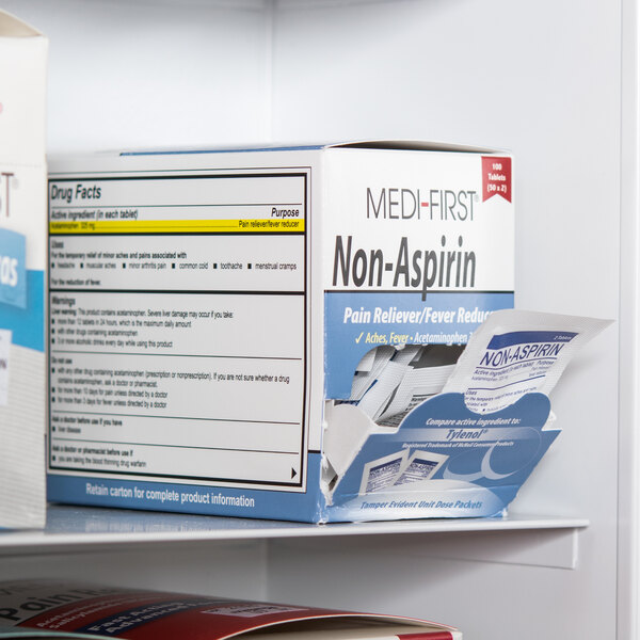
Find the distance between the blue and white packaging seen at (269, 324) and the white medicine packet seen at (517, 356).
82 mm
